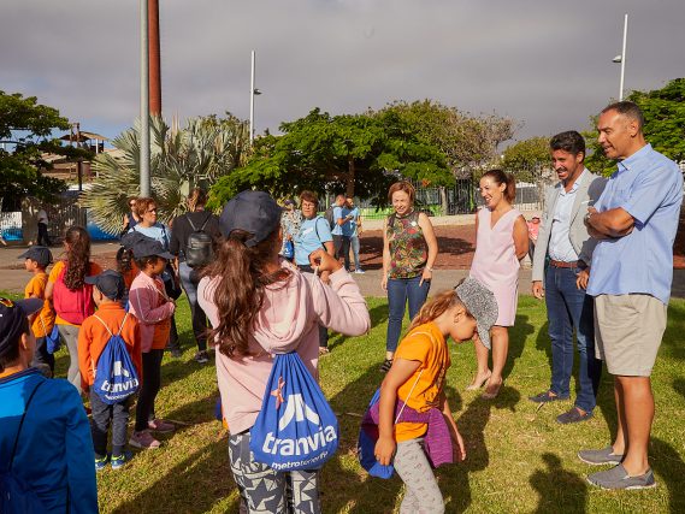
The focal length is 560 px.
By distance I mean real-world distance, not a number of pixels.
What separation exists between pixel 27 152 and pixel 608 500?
2787cm

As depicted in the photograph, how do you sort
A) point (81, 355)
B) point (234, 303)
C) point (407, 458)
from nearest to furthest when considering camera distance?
1. point (234, 303)
2. point (407, 458)
3. point (81, 355)

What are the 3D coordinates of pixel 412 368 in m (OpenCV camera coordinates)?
(0.32, 0.52, 2.59)

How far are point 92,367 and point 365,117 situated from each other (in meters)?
12.7

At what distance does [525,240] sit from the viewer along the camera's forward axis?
5110mm

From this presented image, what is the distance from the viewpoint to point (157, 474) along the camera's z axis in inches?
150

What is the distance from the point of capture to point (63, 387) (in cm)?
207

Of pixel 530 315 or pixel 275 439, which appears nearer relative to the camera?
pixel 275 439

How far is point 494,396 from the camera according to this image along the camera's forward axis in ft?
16.9

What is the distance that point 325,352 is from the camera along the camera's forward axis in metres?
6.82

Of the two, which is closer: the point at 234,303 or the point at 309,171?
the point at 234,303

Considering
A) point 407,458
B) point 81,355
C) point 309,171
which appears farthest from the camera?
point 309,171

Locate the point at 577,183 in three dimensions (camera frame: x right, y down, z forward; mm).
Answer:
(1933, -606, 4653)

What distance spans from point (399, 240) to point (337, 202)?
832cm

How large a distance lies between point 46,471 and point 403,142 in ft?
44.1

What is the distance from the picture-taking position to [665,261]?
11.2ft

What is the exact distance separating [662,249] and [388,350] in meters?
3.08

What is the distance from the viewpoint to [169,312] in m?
4.28

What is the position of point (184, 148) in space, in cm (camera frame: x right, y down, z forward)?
(-515, -354, 1804)

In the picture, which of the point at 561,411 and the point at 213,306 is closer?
the point at 213,306

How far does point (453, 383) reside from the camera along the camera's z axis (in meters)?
5.59

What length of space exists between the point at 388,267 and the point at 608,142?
280 centimetres

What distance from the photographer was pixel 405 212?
18.8 ft
